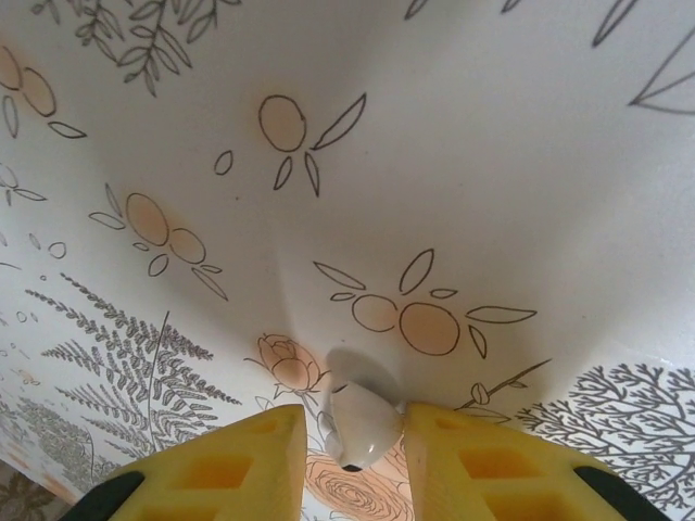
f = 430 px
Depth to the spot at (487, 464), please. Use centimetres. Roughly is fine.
roughly 7 cm
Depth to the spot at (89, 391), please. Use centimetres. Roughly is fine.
roughly 17 cm
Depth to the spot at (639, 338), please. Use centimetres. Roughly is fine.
roughly 6 cm
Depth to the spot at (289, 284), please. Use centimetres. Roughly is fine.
roughly 8 cm
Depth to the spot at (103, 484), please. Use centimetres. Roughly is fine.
roughly 6 cm
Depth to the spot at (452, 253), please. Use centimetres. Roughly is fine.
roughly 6 cm
